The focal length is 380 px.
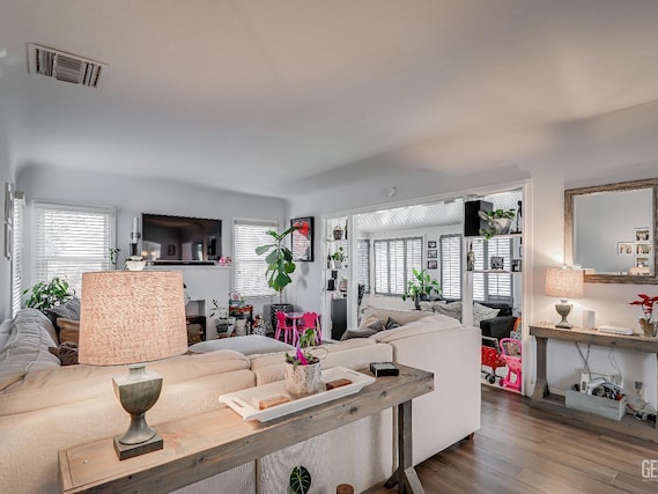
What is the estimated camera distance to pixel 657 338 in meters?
2.92

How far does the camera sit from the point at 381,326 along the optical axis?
314 cm

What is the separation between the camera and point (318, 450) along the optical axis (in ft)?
6.25

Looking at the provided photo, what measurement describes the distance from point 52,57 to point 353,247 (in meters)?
4.25

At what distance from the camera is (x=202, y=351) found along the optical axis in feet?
11.6

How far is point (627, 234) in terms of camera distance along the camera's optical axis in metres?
3.25

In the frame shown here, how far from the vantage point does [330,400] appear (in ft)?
5.25

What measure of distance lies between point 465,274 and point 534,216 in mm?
985

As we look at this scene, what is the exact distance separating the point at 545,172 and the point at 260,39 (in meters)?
2.97

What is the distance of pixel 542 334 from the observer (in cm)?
346

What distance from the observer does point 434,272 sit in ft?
26.7

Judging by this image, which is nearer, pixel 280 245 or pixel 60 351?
pixel 60 351

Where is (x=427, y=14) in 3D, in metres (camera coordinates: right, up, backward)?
(0.47, 1.12, -1.84)

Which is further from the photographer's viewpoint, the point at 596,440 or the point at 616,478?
the point at 596,440

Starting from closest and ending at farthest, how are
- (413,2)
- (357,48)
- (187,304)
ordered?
(413,2) < (357,48) < (187,304)

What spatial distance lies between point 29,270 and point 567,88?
5.67 meters

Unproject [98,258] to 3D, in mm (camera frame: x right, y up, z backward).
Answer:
(-3058, -154, -4914)

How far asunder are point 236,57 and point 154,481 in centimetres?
211

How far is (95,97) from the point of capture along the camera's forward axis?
2.67 meters

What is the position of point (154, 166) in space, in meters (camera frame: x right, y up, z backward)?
(-2.12, 0.98, -4.50)

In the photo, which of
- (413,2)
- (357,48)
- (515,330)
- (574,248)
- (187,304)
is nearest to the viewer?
(413,2)

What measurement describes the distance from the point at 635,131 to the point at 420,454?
3050 mm

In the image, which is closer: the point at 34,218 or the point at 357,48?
the point at 357,48
